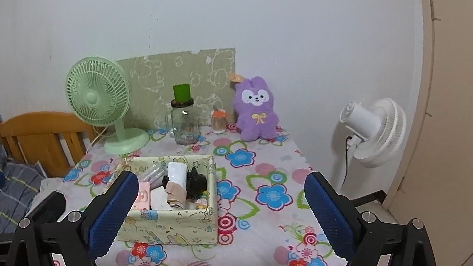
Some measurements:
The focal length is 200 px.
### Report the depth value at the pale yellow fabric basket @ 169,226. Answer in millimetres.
The depth is 275 millimetres.

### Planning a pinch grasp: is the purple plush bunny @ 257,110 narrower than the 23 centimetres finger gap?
yes

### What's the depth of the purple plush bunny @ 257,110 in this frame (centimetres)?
Somewhere near 63.5 centimetres.

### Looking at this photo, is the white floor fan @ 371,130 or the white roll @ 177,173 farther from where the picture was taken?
The white floor fan is the farther one.

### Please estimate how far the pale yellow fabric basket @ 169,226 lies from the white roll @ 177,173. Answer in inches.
I get 3.5 inches.

